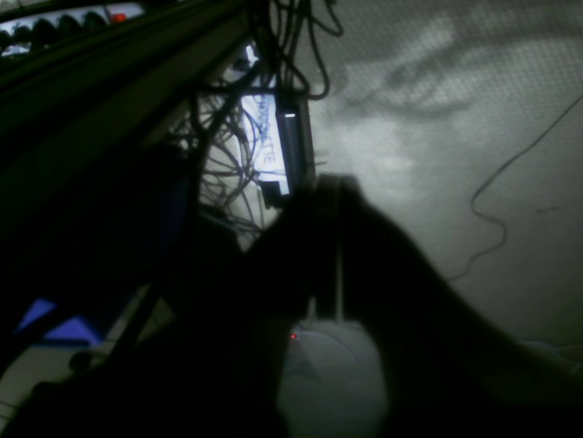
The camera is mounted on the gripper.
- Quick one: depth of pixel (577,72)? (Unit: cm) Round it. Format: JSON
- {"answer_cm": 49}
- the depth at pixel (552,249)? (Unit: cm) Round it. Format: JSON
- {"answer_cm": 69}
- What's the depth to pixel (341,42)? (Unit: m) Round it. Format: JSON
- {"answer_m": 0.54}
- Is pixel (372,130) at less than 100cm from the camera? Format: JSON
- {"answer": true}
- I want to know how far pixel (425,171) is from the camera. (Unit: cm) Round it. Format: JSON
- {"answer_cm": 64}
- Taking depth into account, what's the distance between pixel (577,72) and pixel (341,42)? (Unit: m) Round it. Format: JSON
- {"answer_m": 0.38}
